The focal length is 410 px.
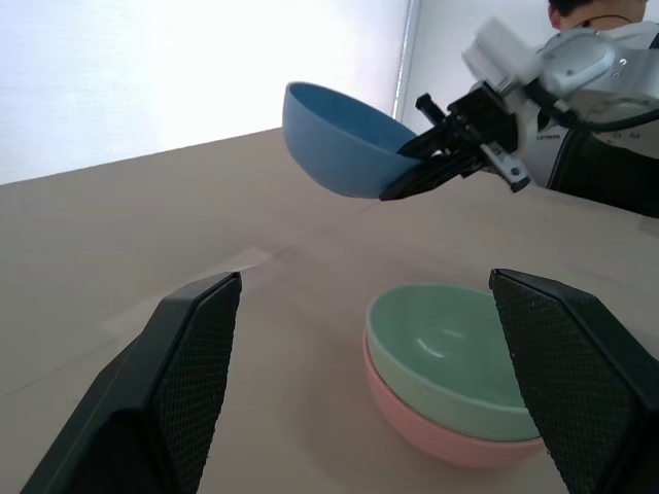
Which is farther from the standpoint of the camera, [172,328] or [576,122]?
[576,122]

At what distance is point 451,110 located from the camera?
0.929ft

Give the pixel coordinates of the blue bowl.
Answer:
(340, 140)

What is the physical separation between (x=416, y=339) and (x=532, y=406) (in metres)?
0.240

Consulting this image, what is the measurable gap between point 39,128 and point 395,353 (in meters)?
0.705

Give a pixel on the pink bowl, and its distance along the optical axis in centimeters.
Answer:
(432,432), 21.8 centimeters

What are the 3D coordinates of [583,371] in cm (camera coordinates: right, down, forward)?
(4.3, 2.1, 6.8)

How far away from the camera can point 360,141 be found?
0.278 m

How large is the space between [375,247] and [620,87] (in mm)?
257

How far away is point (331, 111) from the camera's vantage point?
365 mm

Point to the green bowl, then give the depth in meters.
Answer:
(454,345), 0.315 meters

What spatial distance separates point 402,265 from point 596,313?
35.6 centimetres

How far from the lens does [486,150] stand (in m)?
0.282

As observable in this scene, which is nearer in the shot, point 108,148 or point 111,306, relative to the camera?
point 111,306

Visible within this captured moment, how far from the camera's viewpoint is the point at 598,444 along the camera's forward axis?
0.210ft

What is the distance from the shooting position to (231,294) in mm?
91

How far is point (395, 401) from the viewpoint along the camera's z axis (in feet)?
0.743

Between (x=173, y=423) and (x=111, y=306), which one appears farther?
(x=111, y=306)

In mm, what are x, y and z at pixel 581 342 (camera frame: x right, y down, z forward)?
(43, 16, 68)

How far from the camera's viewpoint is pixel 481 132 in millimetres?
277
